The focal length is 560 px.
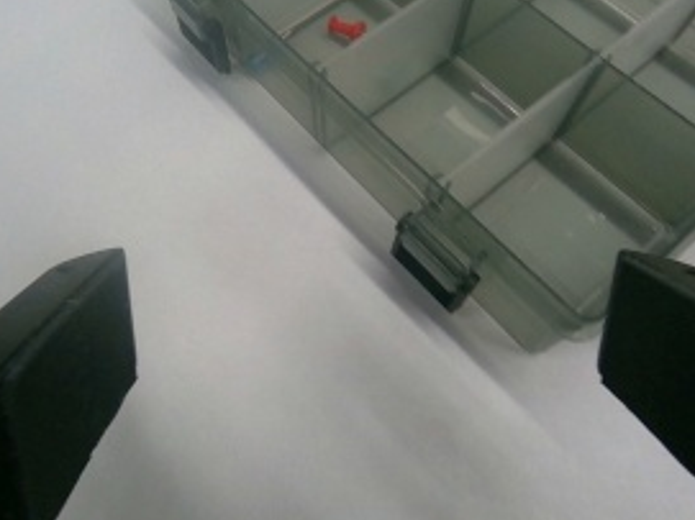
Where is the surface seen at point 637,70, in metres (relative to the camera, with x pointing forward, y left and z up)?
(0.204, -0.103, 0.068)

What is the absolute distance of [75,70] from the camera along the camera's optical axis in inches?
8.07

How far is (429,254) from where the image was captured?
5.97 inches

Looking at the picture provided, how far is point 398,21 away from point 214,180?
7.9 cm

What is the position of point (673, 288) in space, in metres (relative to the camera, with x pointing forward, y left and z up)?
(0.082, -0.046, -0.004)

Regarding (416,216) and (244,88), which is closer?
(416,216)

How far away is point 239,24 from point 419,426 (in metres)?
0.133

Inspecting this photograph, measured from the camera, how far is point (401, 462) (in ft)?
0.517

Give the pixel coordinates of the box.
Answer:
(542, 139)

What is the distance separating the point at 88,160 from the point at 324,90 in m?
0.093

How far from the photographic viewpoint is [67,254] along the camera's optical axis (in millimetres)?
178

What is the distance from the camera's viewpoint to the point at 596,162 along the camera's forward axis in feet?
0.623

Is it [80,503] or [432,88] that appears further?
[432,88]

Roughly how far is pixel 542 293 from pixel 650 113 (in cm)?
6.7

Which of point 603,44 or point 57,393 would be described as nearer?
point 57,393

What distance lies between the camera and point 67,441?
7.1cm

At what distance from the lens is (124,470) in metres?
0.155

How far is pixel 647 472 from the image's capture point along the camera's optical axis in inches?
6.24
